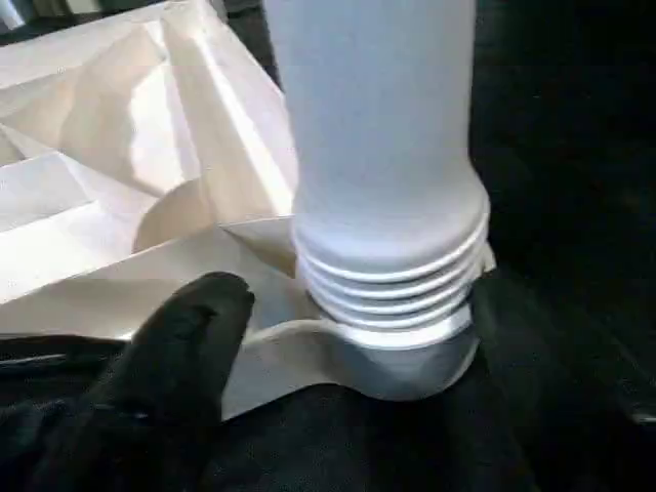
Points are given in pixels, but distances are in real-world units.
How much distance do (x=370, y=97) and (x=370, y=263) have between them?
34 mm

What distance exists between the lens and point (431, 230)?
0.084 m

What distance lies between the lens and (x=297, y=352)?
10.8cm

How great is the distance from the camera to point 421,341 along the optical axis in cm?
9.7

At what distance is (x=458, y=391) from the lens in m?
0.125

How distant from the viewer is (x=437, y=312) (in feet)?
0.316

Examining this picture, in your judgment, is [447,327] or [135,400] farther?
[447,327]

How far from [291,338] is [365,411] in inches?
1.59

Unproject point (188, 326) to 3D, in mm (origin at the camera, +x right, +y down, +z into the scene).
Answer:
(-26, 14, 74)

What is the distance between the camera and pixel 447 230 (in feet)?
0.282

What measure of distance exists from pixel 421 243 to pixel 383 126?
26mm

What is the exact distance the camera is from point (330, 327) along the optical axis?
3.98 inches

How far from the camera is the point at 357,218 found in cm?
8.3

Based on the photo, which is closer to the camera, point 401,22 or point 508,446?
point 401,22

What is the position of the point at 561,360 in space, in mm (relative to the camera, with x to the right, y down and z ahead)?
(41, 19, 68)

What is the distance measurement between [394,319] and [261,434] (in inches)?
2.48

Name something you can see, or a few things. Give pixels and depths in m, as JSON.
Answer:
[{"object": "round socket", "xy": [405, 360], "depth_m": 0.101}]
